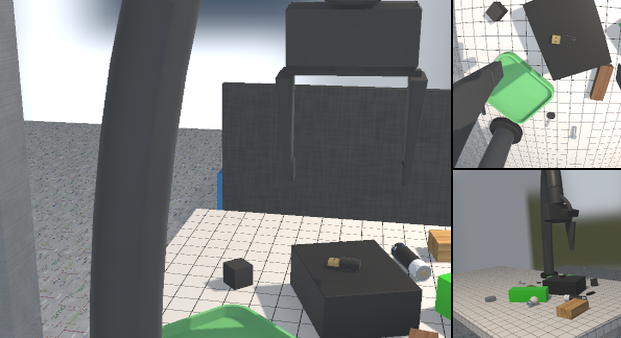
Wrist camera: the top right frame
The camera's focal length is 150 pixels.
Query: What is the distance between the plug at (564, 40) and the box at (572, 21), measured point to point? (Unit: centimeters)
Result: 3.0 centimeters
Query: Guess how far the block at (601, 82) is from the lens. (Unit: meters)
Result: 0.273 meters
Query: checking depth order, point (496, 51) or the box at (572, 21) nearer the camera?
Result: The box at (572, 21)
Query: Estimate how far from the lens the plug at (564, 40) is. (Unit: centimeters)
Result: 20.5 centimeters
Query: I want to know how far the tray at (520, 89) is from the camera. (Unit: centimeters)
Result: 33.1 centimeters
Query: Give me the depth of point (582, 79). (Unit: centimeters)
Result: 29.5 centimeters
